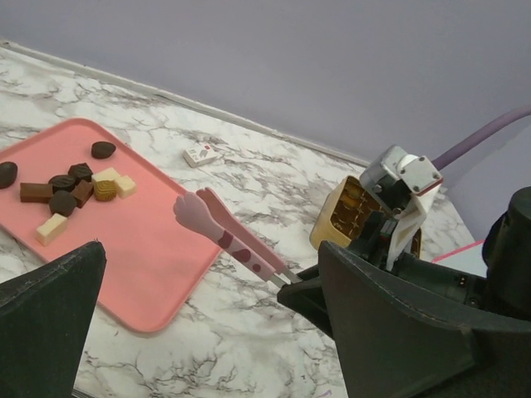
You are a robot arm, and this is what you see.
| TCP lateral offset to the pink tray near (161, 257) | left: 7.9 cm |
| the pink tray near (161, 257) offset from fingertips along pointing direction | 17.2 cm |
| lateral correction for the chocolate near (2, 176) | left |
